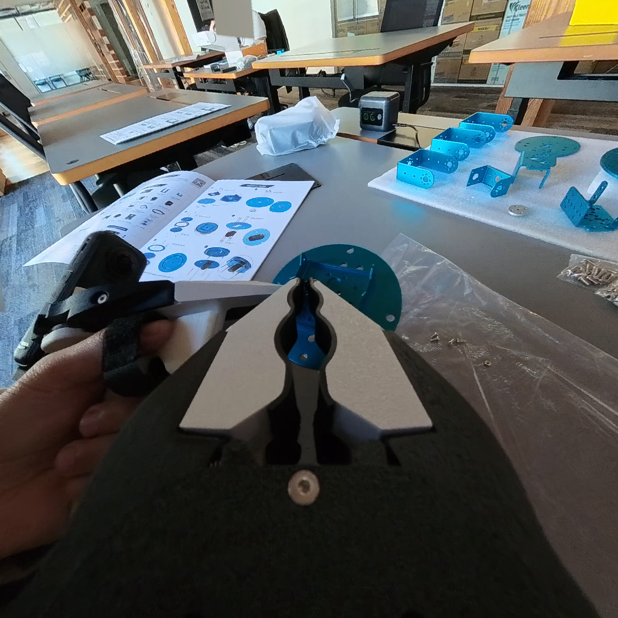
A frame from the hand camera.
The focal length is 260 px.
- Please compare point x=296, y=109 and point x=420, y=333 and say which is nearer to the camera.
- point x=420, y=333
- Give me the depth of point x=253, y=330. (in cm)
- approx. 9.6 centimeters
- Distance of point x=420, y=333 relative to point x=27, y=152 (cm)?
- approx. 653.8 centimeters
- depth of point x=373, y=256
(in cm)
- approx. 15.3 centimeters
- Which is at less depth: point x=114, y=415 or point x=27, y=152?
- point x=114, y=415
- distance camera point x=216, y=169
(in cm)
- approx. 56.9 centimeters
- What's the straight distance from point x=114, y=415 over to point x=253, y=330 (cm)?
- approx. 10.3 centimeters
